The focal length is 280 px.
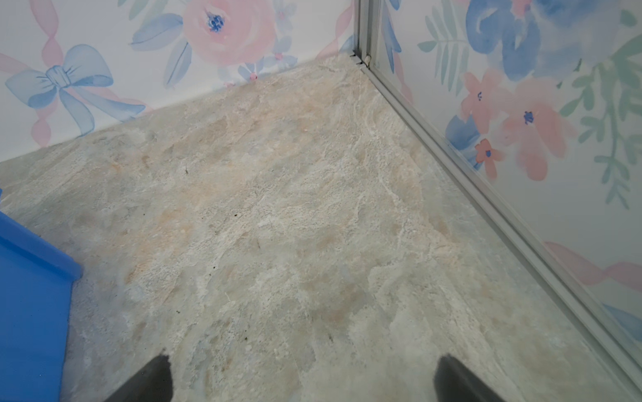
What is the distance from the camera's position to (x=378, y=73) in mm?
545

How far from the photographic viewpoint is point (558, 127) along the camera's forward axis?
0.280m

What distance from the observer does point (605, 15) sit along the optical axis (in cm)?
22.7

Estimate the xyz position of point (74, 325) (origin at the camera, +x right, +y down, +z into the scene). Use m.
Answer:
(-0.253, 0.119, 0.270)

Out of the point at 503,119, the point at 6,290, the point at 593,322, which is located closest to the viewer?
the point at 6,290

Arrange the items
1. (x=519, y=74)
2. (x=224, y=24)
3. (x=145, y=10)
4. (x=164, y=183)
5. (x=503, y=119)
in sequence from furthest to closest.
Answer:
(x=224, y=24), (x=145, y=10), (x=164, y=183), (x=503, y=119), (x=519, y=74)

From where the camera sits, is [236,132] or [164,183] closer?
[164,183]

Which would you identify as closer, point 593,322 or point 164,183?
point 593,322

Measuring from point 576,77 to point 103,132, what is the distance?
0.614m

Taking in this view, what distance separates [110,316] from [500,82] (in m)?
0.475

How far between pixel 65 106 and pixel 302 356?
1.665 ft

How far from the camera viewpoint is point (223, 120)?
437 mm

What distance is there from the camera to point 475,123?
0.374 metres

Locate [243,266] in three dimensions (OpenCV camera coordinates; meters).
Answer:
(-0.083, 0.065, 0.293)

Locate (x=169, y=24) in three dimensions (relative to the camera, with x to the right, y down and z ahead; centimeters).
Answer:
(-23.0, -25.0, 42.2)

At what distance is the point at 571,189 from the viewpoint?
286 mm

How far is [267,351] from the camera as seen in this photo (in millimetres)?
244

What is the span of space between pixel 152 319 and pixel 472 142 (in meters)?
0.430

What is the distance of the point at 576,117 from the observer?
26.4cm

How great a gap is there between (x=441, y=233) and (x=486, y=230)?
44mm

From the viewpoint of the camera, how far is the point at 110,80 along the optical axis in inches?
17.20

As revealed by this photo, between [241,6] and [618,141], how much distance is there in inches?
19.02
